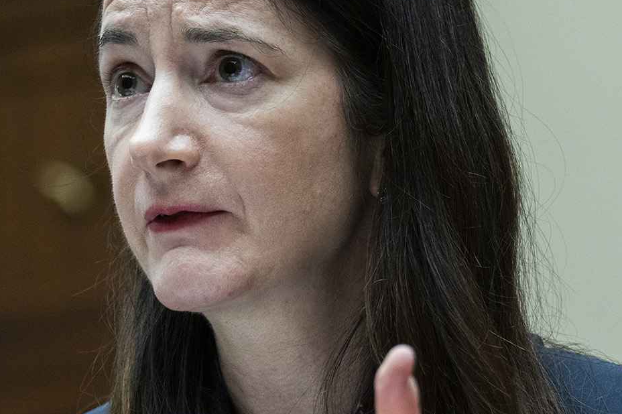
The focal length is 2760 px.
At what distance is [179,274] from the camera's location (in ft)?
9.66

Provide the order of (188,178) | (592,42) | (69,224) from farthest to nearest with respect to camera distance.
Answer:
(69,224)
(592,42)
(188,178)

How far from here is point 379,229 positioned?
3.12 m

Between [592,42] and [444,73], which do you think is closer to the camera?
[444,73]

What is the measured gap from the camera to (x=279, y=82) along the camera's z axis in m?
3.09

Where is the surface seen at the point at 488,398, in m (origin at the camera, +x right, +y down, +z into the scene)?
(0.19, 0.20, 2.90)

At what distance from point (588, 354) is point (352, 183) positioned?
0.49 m

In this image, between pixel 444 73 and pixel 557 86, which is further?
pixel 557 86

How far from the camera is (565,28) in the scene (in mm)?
5096

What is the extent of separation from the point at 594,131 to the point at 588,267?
0.25m

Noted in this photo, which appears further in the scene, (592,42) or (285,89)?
(592,42)

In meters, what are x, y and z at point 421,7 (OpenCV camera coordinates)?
(0.13, -0.23, 3.17)

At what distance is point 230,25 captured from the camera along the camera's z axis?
10.0 ft

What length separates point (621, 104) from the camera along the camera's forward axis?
196 inches

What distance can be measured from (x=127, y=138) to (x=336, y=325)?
0.33m

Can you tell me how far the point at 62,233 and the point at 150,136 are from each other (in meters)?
3.04

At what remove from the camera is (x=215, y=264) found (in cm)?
295

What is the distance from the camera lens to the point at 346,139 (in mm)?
3136

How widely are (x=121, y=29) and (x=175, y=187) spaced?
0.90ft

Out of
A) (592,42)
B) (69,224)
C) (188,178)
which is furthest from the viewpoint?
(69,224)

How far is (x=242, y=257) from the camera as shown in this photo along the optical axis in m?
2.98

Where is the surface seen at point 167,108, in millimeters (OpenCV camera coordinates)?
(-158, -108, 3027)

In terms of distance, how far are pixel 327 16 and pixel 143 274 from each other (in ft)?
1.88
